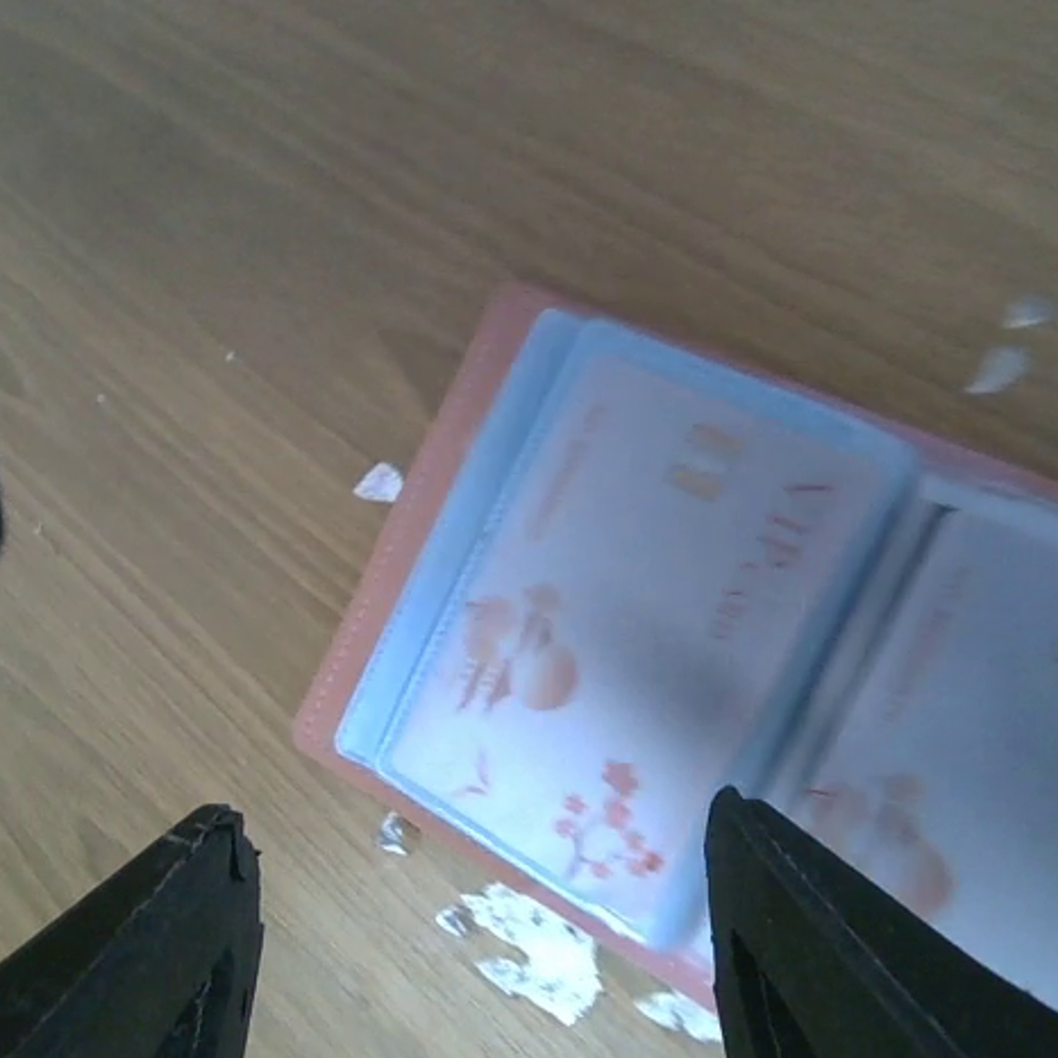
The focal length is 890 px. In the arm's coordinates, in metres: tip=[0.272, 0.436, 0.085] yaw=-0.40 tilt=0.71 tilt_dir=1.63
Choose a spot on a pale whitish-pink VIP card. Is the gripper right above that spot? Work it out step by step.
Pale whitish-pink VIP card: at (673, 543)
Spot straight below the gripper: (609, 794)
Offset right in the image ≈ 0.013 m
Offset up in the image ≈ 0.042 m
Image right, in the arm's axes = (cos(yaw), sin(yaw)) = (cos(-0.40), sin(-0.40)) = (0.921, -0.389)
Image up, in the arm's axes = (-sin(yaw), cos(yaw)) = (0.389, 0.921)
Move = offset right × image right + offset up × image up = 0.013 × (0.921, -0.389) + 0.042 × (0.389, 0.921) = (0.028, 0.034) m
Goal = tip + move = (0.272, 0.436) + (0.028, 0.034) = (0.300, 0.470) m
Length of the move = √(0.028² + 0.034²) = 0.044 m
Lined up (within 0.02 m)? 0.044 ≥ 0.02, so no
